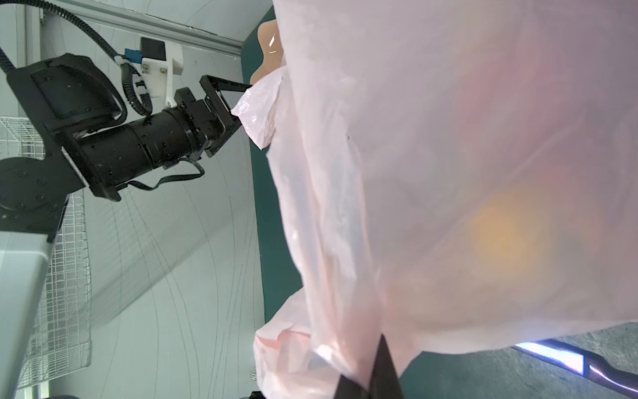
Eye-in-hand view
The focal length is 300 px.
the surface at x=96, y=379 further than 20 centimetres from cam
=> Yes
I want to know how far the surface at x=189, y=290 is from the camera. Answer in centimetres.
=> Somewhere near 70.9 centimetres.
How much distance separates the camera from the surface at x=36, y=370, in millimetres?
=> Maybe 552 millimetres.
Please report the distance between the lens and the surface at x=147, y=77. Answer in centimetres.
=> Estimated at 39.2 centimetres.
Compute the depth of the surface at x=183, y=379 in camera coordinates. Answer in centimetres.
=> That's 68.5 centimetres.
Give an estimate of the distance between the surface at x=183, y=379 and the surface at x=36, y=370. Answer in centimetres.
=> Close to 23.1 centimetres.
